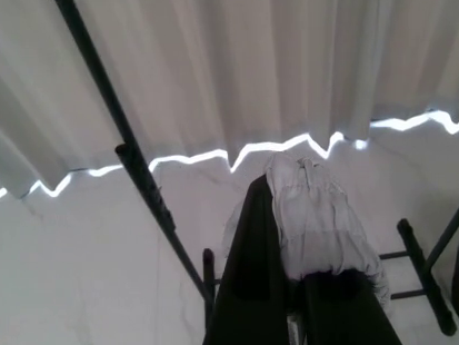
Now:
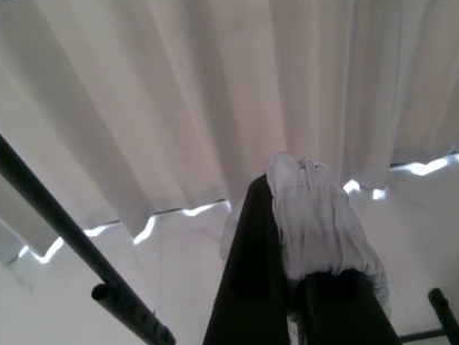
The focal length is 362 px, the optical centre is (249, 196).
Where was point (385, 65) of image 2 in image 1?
[366, 17]
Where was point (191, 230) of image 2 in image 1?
[190, 171]
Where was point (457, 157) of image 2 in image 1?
[433, 115]
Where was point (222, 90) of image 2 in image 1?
[222, 35]
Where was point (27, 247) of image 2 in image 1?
[39, 182]
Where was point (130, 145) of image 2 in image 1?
[138, 86]
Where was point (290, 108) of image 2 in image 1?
[282, 56]
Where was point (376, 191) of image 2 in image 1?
[358, 142]
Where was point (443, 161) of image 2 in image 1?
[421, 119]
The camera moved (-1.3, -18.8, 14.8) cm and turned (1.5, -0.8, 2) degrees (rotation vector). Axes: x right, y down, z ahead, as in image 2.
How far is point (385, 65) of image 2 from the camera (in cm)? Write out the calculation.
In image 1: (366, 17)
Lens distortion: small
Without the rotation = (366, 17) rotated by (-1.5, 0.8, -2) degrees = (364, 24)
Disparity in y = 24 - 65 = -41 px
Pixels from centre = 24 - 196 = -172 px
Depth = (focal length · move down - pixels from centre · move ahead) / disparity = (362 · (-18.8) - (-172) · 14.8) / (-41) = (-6805.6 - (-2545.6)) / (-41) = -4260 / (-41) = 103.9 cm
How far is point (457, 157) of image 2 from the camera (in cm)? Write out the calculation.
In image 1: (433, 115)
Lens distortion: small
Without the rotation = (433, 115) rotated by (-1.5, 0.8, -2) degrees = (436, 118)
Disparity in y = 118 - 157 = -39 px
Pixels from centre = 118 - 196 = -78 px
Depth = (focal length · move down - pixels from centre · move ahead) / disparity = (362 · (-18.8) - (-78) · 14.8) / (-39) = (-6805.6 - (-1154.4)) / (-39) = -5651.2 / (-39) = 144.9 cm
